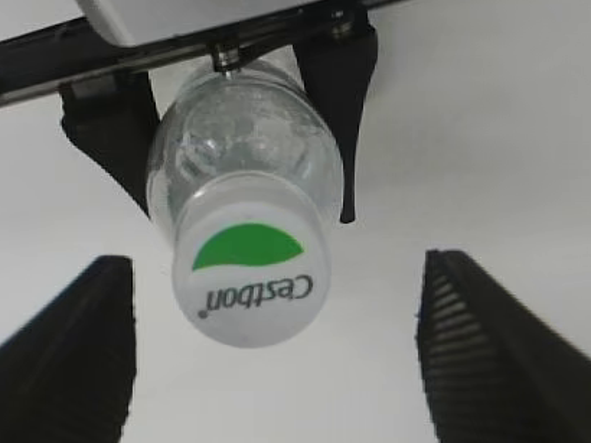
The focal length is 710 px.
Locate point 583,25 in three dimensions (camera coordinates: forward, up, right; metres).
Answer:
(0.313, 0.088, 0.128)

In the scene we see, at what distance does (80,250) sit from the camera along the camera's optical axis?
32.2 cm

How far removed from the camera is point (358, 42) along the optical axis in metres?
0.217

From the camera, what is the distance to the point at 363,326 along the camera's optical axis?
341 millimetres

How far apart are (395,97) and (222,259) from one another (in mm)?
197

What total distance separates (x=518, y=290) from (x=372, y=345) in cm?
7.4

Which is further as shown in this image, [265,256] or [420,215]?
[420,215]

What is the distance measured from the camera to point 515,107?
0.320 meters

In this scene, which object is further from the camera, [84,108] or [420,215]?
[420,215]

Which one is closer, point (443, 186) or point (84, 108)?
point (84, 108)

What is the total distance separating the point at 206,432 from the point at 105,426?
255 mm

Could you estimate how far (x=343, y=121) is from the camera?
0.758ft

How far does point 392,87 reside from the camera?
1.030 ft

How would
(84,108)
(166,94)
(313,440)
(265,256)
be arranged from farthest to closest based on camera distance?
(313,440), (166,94), (84,108), (265,256)

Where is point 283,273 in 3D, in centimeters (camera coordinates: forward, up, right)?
(14.0, -1.0, -0.2)

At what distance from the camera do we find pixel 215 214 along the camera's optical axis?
0.138 metres

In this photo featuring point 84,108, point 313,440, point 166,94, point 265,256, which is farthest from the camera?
point 313,440

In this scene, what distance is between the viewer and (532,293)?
0.343 meters

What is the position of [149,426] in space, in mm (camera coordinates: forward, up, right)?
(346, -96, -69)

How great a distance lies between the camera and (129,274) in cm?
11.3

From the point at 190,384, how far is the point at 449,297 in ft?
0.840

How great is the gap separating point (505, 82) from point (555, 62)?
2.4 centimetres

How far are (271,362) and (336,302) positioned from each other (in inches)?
1.66
